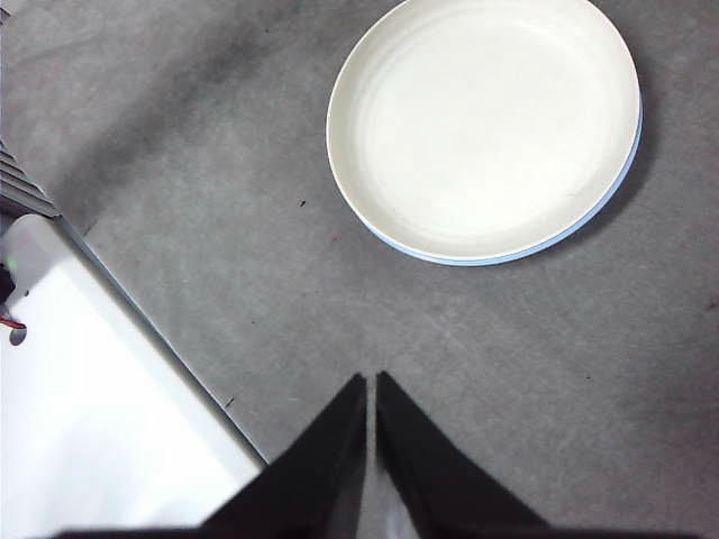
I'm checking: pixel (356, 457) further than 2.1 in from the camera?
Yes
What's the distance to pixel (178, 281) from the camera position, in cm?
41.0 cm
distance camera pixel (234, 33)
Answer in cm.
46.9 cm
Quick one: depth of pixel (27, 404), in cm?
41.7 cm
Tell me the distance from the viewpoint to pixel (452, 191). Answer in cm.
35.0 cm
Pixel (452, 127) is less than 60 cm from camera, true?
Yes
